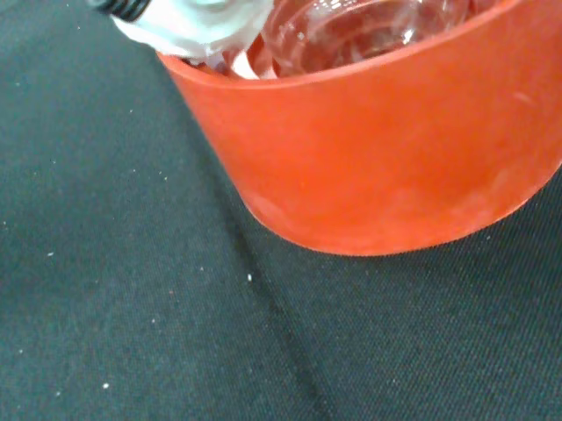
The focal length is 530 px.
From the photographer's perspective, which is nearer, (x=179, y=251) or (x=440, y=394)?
(x=440, y=394)

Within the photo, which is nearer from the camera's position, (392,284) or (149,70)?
(392,284)

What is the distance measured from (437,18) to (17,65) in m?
0.229

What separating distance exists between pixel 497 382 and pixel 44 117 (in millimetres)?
201

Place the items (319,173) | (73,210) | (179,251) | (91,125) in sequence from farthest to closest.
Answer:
(91,125) > (73,210) > (179,251) > (319,173)

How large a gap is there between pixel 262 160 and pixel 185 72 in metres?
0.024

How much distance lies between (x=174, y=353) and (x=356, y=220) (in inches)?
2.07

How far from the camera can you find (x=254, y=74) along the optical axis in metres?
0.129

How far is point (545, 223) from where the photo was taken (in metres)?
0.115

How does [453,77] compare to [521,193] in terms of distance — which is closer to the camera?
[453,77]

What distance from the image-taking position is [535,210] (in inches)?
4.65

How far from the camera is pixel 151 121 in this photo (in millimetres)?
197

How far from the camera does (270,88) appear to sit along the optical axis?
9.4 cm

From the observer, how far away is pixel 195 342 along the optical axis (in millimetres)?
125

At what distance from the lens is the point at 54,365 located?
5.30 inches

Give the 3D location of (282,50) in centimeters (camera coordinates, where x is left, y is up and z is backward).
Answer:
(0.0, 4.0, -13.2)

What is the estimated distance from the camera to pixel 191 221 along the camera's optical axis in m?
0.153

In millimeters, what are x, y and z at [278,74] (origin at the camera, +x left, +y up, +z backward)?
(1, 34, -133)

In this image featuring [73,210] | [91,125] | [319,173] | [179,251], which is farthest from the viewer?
[91,125]

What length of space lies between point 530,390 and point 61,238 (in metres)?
0.136

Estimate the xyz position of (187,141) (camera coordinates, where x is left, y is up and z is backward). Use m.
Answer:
(0.032, 0.024, -0.181)

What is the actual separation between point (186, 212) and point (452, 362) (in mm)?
86

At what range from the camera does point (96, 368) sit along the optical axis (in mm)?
130
